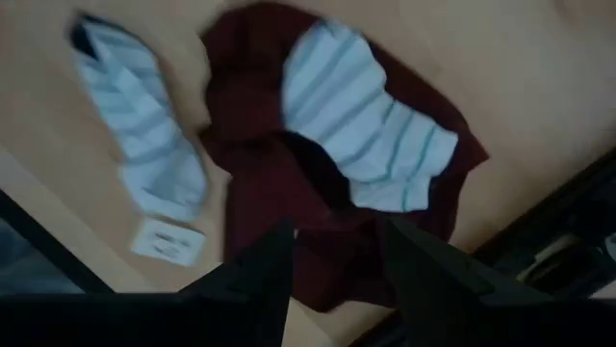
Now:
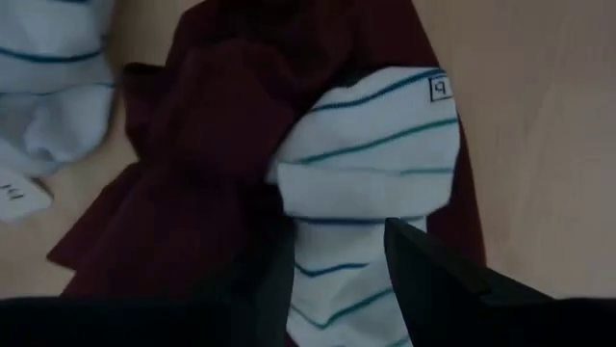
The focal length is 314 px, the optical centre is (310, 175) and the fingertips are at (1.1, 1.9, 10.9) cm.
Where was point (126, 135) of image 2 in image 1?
[216, 169]
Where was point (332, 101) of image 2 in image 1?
[291, 72]
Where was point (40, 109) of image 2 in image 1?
[174, 180]
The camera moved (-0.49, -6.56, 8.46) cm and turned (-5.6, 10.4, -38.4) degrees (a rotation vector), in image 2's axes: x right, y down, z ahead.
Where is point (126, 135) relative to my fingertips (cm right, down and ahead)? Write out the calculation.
Match in image 1: (216, 169)
Lens distortion: small
With the camera's turn undone = (216, 169) rotated by (5.6, -10.4, 38.4) degrees = (189, 57)
Disparity in y = 57 - 135 = -78 px
Pixels from centre = 57 - 175 = -118 px
Depth = (focal length * move down - pixels from centre * move ahead) / disparity = (314 * (-6.56) - (-118) * 8.46) / (-78) = (-2059.84 - (-998.28)) / (-78) = -1061.56 / (-78) = 13.6 cm
Right of the camera = (x - centre x) * depth / focal length = (126 - 310) * 13.6 / 314 = -8.0 cm
Down from the camera = (y - centre y) * depth / focal length = (135 - 175) * 13.6 / 314 = -1.7 cm
Offset = (right, down, depth) - fingertips = (-8.0, -1.7, 13.6) - (1.1, 1.9, 10.9) = (-9.1, -3.6, 2.7) cm
Is that point where the fingertips would close? no
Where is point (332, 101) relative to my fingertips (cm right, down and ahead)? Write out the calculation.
Match in image 1: (291, 72)
Lens distortion: small
With the camera's turn undone = (291, 72) rotated by (5.6, -10.4, 38.4) degrees = (318, 30)
Disparity in y = 30 - 101 = -71 px
Pixels from centre = 30 - 175 = -145 px
Depth = (focal length * move down - pixels from centre * move ahead) / disparity = (314 * (-6.56) - (-145) * 8.46) / (-71) = (-2059.84 - (-1226.7)) / (-71) = -833.14 / (-71) = 11.7 cm
Right of the camera = (x - centre x) * depth / focal length = (332 - 310) * 11.7 / 314 = 0.8 cm
Down from the camera = (y - centre y) * depth / focal length = (101 - 175) * 11.7 / 314 = -2.8 cm
Offset = (right, down, depth) - fingertips = (0.8, -2.8, 11.7) - (1.1, 1.9, 10.9) = (-0.3, -4.7, 0.8) cm
Is that point where the fingertips would close? no
